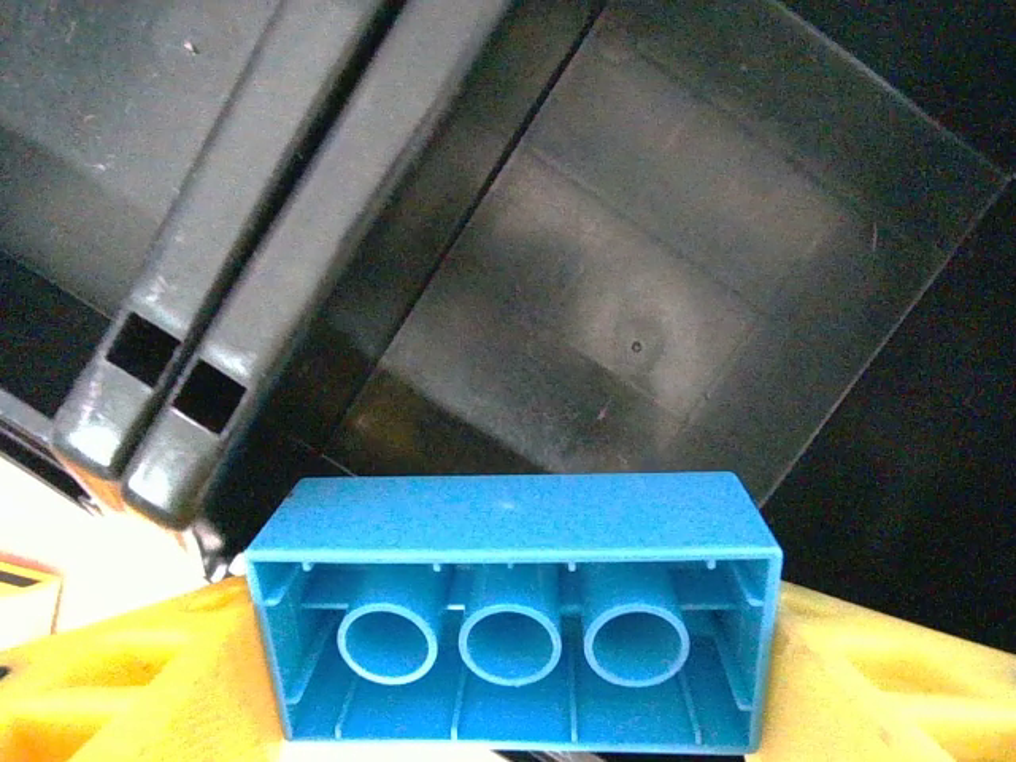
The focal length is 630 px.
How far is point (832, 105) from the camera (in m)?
0.139
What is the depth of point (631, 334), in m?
0.147
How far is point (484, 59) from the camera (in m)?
0.072
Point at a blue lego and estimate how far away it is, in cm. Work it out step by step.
Pixel: (605, 607)
Opposite edges: (259, 613), (775, 613)
Apparent size = 775 − 259 = 516 px
True size ≈ 6.3 cm
Distance from the camera = focal length × true size ÷ apparent size = 630 × 6.3 ÷ 516 = 7.7 cm
